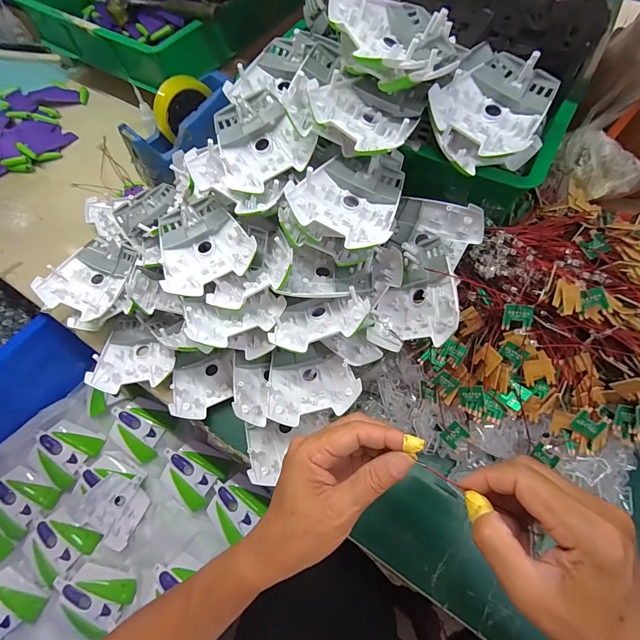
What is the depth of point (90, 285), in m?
0.431
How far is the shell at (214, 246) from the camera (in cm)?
37.5
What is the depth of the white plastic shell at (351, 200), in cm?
33.2
